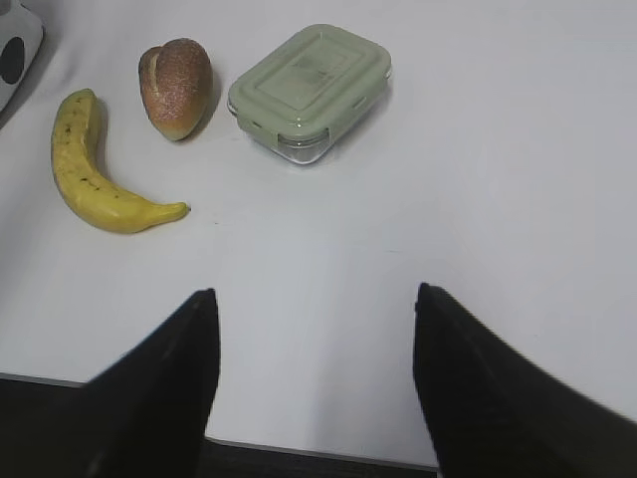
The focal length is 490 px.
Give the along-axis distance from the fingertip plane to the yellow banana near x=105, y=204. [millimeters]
268mm
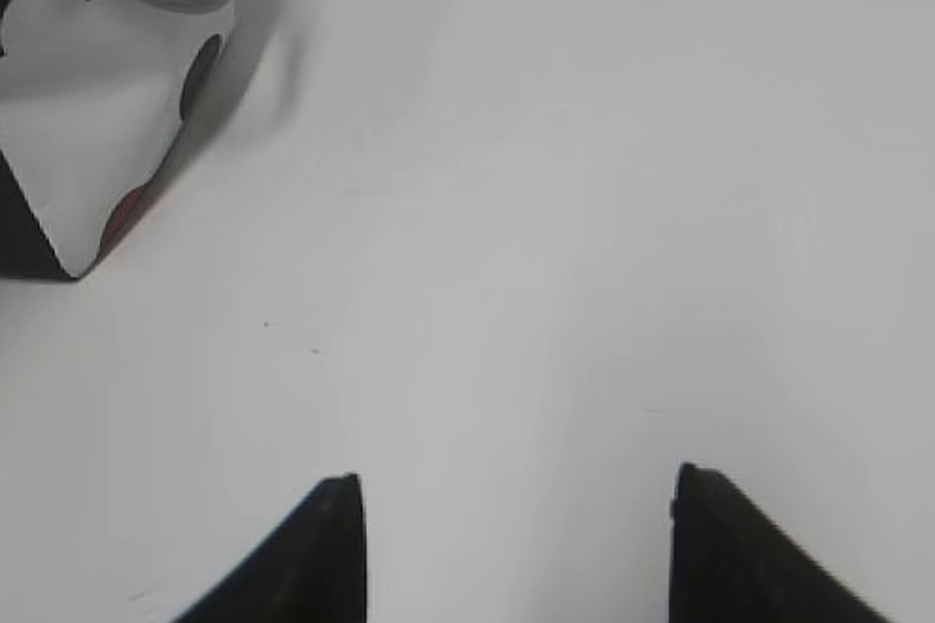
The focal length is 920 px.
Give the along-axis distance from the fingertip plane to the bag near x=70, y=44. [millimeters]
317mm
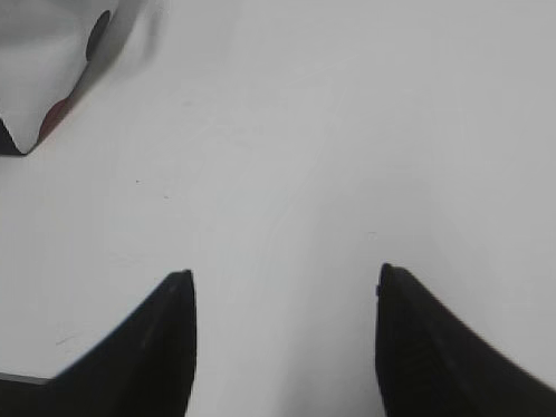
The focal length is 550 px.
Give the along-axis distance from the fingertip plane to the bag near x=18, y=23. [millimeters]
317mm
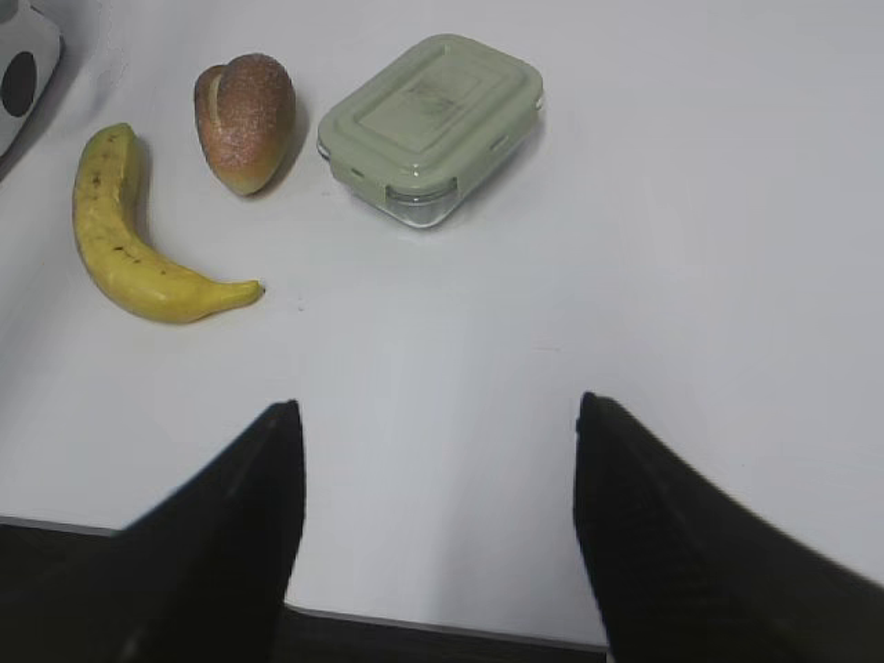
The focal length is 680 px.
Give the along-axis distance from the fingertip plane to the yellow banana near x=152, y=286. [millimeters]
267mm
